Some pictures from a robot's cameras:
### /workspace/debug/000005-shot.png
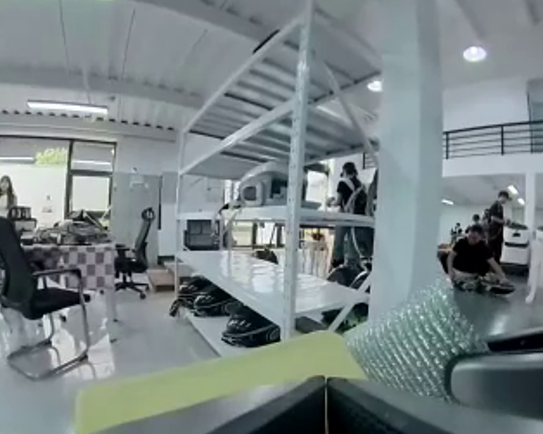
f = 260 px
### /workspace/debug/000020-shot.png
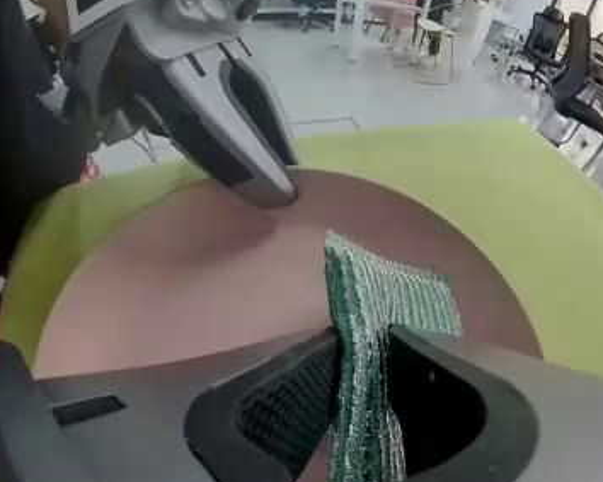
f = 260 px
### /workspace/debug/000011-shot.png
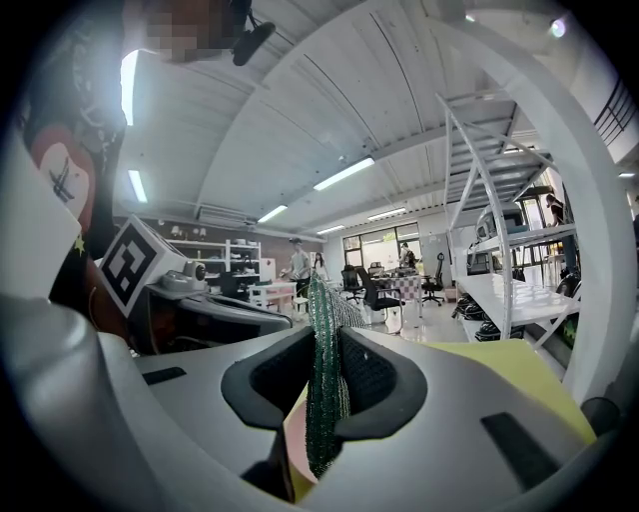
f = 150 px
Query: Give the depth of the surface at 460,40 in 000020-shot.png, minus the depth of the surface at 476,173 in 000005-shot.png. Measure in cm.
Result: -331 centimeters
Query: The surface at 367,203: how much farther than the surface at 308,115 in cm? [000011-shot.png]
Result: 275 centimeters
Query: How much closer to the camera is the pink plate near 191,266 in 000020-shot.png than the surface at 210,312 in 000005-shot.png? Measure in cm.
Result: 194 centimeters
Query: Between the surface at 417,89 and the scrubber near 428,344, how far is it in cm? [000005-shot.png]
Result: 125 centimeters
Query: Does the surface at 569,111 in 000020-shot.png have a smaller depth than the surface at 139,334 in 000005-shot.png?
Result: yes
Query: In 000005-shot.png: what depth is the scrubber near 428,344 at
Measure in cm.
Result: 11 centimeters
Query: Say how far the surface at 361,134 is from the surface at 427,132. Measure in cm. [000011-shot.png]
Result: 107 centimeters
